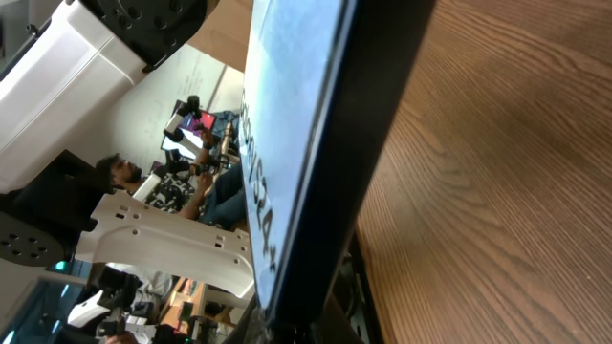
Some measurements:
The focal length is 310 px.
So which is further, the point at (577,128) or the point at (172,284)?
The point at (172,284) is farther.
camera to the point at (238,274) distance pls
That's 0.36 m.
Tell me the distance between the camera and the point at (493,248).
The point at (493,248) sits about 0.31 m away.
